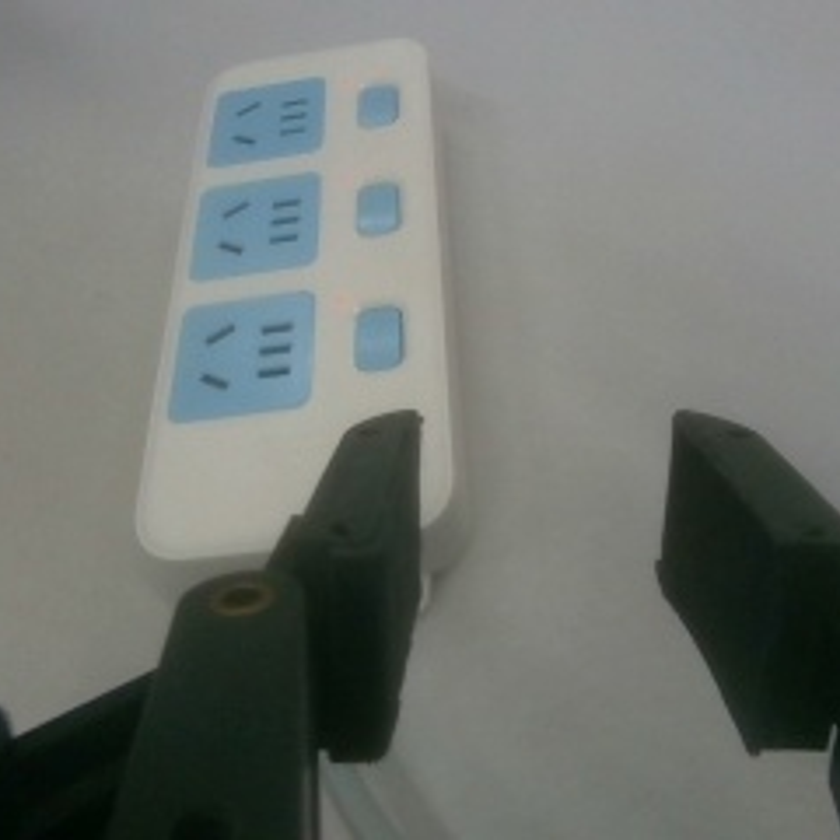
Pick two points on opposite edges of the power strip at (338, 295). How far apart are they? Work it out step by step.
Real span ≈ 7.0 cm
Endpoints: (169, 309), (445, 287)
Apparent span = √((445 − 169)² + (309 − 287)²) = 277 px
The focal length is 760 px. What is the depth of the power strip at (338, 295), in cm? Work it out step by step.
Depth = focal length × real span / apparent span = 760 × 7.0 / 277 = 19.2 cm
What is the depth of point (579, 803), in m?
0.154
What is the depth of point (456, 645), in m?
0.172
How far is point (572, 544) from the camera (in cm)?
18.1
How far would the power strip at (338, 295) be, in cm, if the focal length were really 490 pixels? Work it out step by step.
Depth = focal length × real span / apparent span = 490 × 7.0 / 277 = 12.4 cm
